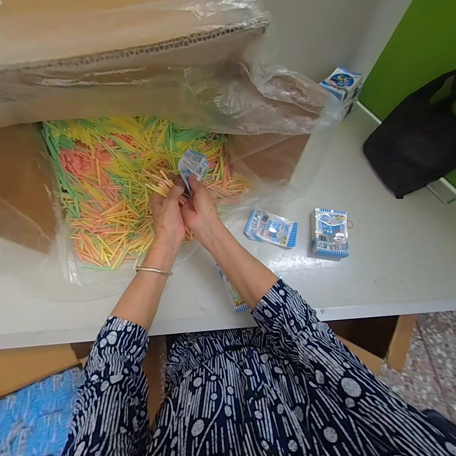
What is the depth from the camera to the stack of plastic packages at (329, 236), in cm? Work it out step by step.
Edge pixels: (330, 209), (330, 258)
Physical size across the line of sight: about 10.9 cm
Apparent size = 258 - 209 = 49 px
Focal length: about 210 px
Depth = focal length * physical size / apparent size = 210 * 10.9 / 49 = 46.7 cm
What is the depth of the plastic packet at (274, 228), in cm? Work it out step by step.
Edge pixels: (247, 222), (296, 235)
Physical size across the line of sight: about 11.9 cm
Apparent size = sqrt((296 - 247)^2 + (235 - 222)^2) = 51 px
Depth = focal length * physical size / apparent size = 210 * 11.9 / 51 = 49.0 cm
